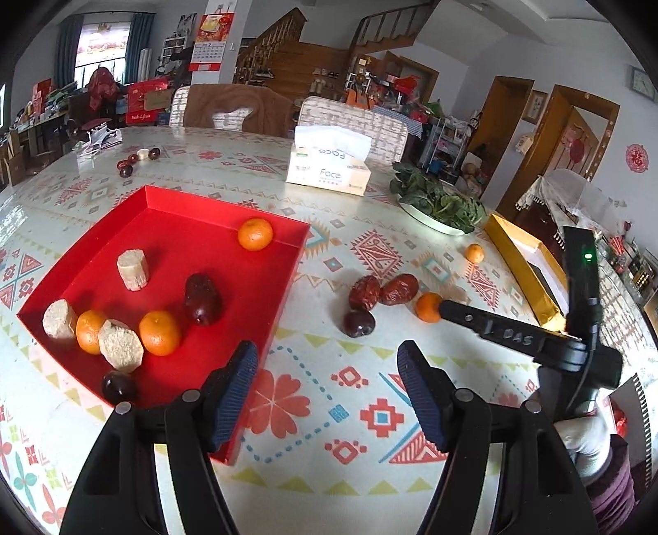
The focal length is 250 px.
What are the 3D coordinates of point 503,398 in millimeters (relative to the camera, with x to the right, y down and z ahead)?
(192, 133, 204)

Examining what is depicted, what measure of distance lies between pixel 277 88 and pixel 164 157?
138.16 inches

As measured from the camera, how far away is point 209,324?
17.9 cm

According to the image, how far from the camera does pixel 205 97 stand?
0.670 meters

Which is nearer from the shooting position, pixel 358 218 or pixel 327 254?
pixel 327 254

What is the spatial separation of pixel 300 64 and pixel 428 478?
4342 mm

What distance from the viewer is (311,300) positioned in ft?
0.795

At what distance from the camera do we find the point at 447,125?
120.41 inches

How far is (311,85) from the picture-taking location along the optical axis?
2.676 metres

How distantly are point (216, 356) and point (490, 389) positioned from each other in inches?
10.62

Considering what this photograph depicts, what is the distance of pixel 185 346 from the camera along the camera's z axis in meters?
0.171

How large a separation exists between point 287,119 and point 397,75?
13.695 feet

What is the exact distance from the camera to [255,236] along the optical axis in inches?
9.72

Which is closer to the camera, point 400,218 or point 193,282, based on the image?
point 193,282

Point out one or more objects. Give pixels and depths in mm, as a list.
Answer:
- tissue box (329, 166): 389 mm
- dark plum (358, 323): 211 mm
- red tray (230, 329): 194 mm
- yellow tray (522, 267): 382 mm

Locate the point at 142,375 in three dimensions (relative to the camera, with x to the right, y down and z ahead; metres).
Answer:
(-0.138, 0.073, 0.141)

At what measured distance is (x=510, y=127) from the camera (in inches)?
87.89

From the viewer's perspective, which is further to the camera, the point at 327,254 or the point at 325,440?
the point at 327,254
